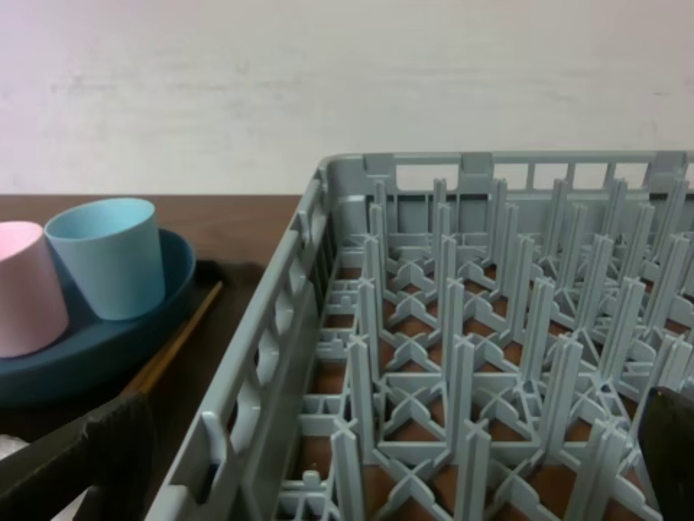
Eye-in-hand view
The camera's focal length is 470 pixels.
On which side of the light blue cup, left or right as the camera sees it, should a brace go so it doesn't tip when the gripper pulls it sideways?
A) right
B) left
A)
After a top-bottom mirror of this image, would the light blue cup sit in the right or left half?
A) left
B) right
A)
